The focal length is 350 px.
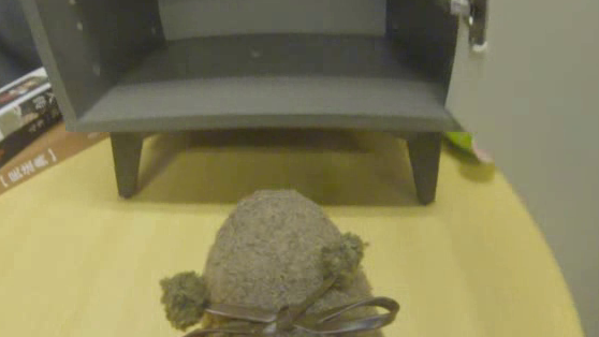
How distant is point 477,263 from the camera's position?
1.025ft

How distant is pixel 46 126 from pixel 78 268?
28.9cm

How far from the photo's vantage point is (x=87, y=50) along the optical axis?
0.29 metres

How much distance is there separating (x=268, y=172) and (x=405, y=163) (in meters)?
0.18

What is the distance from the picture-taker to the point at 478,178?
43.2 centimetres

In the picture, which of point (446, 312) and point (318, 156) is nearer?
point (446, 312)

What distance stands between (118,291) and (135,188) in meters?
0.17

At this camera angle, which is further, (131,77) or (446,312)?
(131,77)

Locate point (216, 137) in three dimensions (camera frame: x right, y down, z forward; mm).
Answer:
(-124, -55, 522)

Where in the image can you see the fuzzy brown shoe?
(287, 294)

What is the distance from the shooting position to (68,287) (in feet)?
0.90

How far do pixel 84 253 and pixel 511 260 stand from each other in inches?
18.10

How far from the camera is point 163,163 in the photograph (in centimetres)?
46.1

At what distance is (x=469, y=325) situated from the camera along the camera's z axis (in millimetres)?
252

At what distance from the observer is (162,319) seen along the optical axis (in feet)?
0.84

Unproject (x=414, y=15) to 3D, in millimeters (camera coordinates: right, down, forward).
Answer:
(146, -206, 365)

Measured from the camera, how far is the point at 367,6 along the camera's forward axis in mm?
480

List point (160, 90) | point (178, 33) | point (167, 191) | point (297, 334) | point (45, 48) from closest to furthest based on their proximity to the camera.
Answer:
point (297, 334)
point (45, 48)
point (160, 90)
point (167, 191)
point (178, 33)

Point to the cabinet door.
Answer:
[589, 85]
